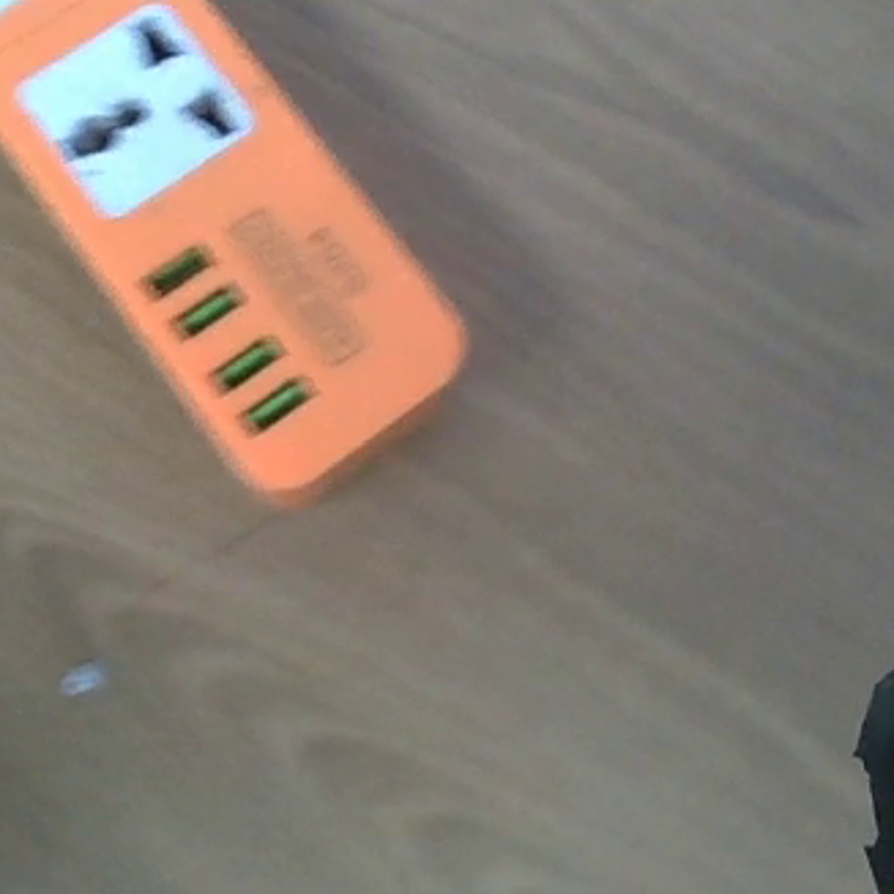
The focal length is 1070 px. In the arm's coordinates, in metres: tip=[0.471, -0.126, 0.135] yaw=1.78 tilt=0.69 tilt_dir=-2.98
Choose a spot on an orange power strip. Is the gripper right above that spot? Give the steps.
Orange power strip: at (293, 323)
Going straight down, the gripper lands at: (343, 685)
Error right in the image ≈ -0.009 m
Error up in the image ≈ 0.066 m
Image right, in the arm's axes = (cos(yaw), sin(yaw)) = (cos(1.78), sin(1.78)) = (-0.208, 0.978)
Image up, in the arm's axes = (-sin(yaw), cos(yaw)) = (-0.978, -0.208)
Move = error right × image right + error up × image up = -0.009 × (-0.208, 0.978) + 0.066 × (-0.978, -0.208) = (-0.063, -0.023) m
Target = tip + move = (0.471, -0.126) + (-0.063, -0.023) = (0.408, -0.149) m
Distance to move = √((-0.063)² + (-0.023)²) = 0.067 m
Lined up (within 0.02 m)? 0.067 ≥ 0.02, so no
